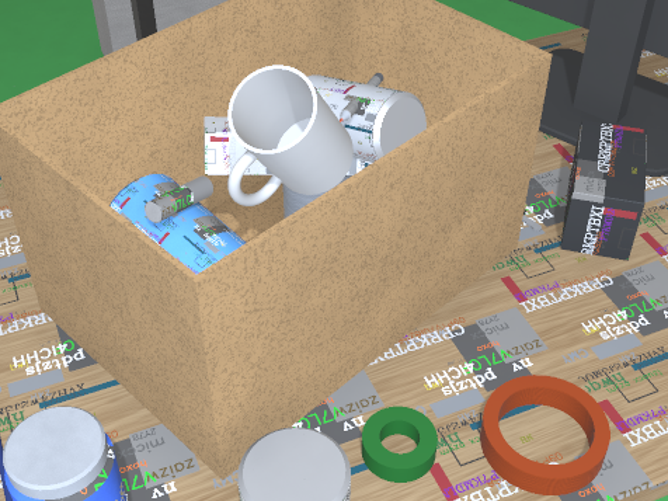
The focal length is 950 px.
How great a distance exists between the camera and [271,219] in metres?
0.970

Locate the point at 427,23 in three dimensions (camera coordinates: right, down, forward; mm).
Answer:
(86, -209, 874)

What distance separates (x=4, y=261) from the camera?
36.55 inches

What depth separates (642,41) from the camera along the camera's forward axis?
1.020m

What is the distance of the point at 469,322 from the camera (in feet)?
2.859

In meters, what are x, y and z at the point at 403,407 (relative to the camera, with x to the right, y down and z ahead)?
(0.057, 0.128, 0.777)

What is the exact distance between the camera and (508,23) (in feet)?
9.381

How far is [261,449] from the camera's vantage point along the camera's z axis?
728mm

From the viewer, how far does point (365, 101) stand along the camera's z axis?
0.812 meters

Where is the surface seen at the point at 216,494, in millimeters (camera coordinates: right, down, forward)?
(-91, 189, 740)

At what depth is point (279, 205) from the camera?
98.6 centimetres

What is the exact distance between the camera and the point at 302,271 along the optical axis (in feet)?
2.236
